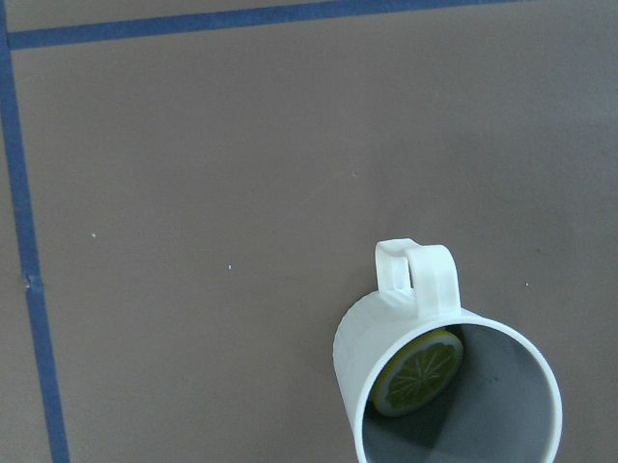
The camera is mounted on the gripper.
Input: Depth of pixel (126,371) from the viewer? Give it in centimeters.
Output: 25.8 cm.
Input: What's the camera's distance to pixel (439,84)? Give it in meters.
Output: 0.264 m.
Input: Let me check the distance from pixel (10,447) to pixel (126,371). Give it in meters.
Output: 0.079 m.
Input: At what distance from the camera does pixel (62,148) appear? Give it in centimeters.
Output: 25.1 cm.
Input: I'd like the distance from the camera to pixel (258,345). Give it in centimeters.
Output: 26.2 cm.
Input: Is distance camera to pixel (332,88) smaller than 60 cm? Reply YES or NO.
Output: YES.
